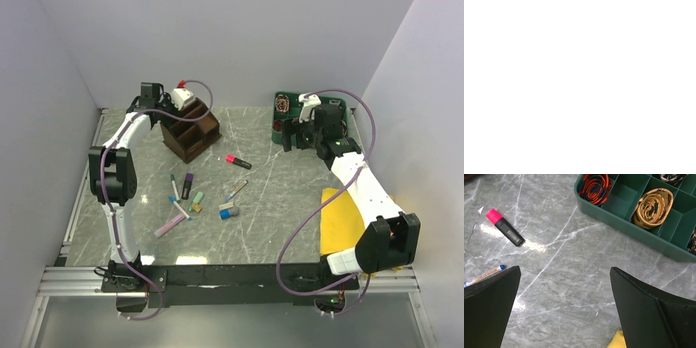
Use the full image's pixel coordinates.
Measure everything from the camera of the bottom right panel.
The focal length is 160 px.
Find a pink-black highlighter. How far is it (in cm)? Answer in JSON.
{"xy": [505, 227], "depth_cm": 36.1}
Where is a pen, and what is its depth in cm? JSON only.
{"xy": [479, 276], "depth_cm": 36.1}
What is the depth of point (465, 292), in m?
0.08
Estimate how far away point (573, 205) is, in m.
0.38
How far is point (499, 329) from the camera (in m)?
0.11
